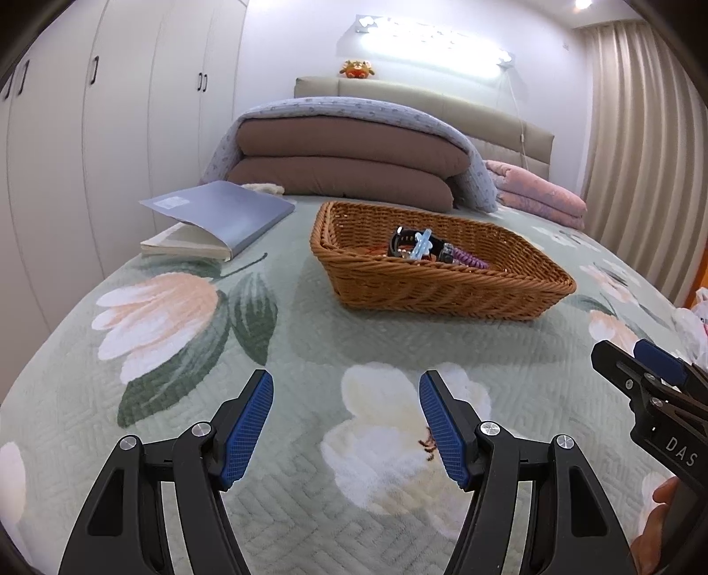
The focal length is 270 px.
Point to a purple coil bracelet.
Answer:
(469,261)

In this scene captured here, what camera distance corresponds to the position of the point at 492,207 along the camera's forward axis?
74.7 cm

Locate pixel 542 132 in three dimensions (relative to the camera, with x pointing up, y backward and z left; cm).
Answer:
(126.7, -134.1, -143.9)

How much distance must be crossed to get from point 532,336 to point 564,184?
2342 millimetres

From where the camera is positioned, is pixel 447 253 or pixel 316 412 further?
pixel 447 253

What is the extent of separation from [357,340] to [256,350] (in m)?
0.081

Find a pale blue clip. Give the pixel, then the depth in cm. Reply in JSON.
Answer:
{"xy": [418, 243], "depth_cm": 25.3}

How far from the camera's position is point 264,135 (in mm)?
575

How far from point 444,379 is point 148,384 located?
0.725ft

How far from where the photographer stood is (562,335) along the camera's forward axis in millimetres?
250

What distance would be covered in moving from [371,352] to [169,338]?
0.170 m

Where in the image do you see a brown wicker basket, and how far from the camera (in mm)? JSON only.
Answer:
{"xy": [443, 292], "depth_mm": 232}

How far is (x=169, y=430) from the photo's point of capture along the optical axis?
0.424 feet

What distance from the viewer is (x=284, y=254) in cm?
34.4

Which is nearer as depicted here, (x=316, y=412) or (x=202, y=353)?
(x=316, y=412)

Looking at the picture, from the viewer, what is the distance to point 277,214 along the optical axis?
1.491ft

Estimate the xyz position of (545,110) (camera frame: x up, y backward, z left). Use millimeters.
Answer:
(1527, -1316, -1560)

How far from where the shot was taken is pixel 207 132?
52.12 inches

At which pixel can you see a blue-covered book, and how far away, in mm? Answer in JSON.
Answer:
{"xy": [217, 217], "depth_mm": 349}

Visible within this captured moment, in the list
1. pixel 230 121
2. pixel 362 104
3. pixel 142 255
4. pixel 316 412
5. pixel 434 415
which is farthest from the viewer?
pixel 230 121

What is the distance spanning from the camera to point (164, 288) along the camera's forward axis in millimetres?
256
